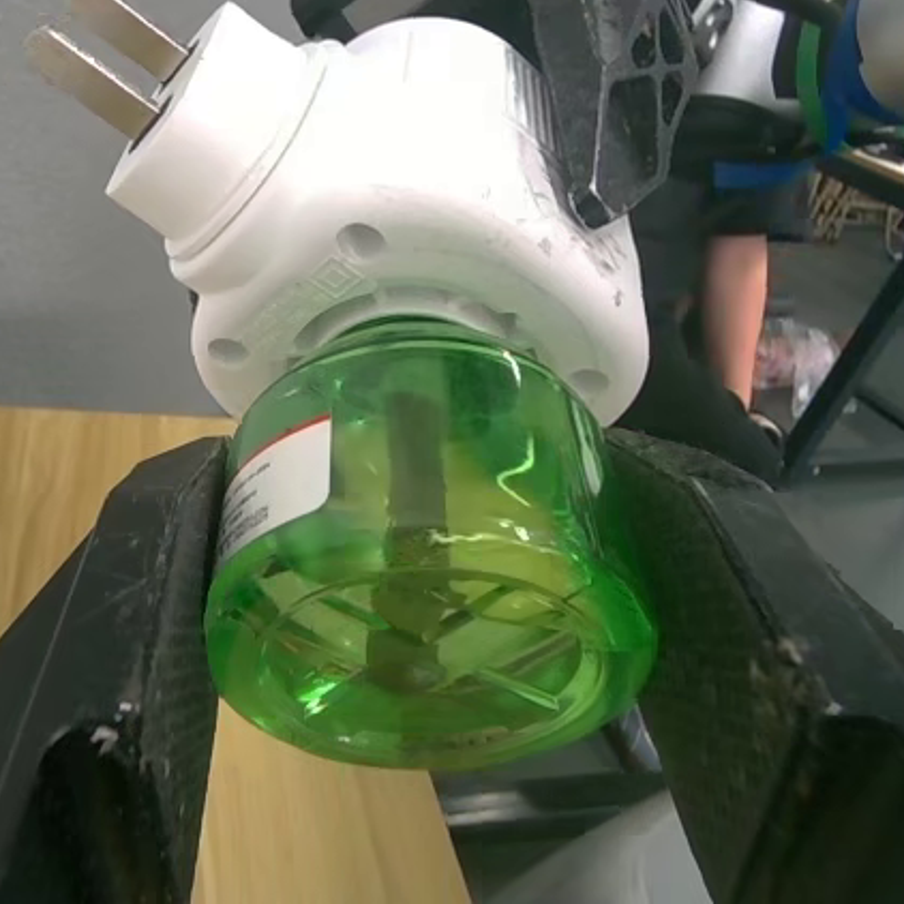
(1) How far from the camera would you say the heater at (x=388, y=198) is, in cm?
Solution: 9.0 cm
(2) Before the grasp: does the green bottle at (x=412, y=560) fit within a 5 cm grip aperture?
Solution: yes
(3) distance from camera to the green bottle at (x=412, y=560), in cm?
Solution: 6.9 cm
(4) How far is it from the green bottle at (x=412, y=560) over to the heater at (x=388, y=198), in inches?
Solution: 1.6 in
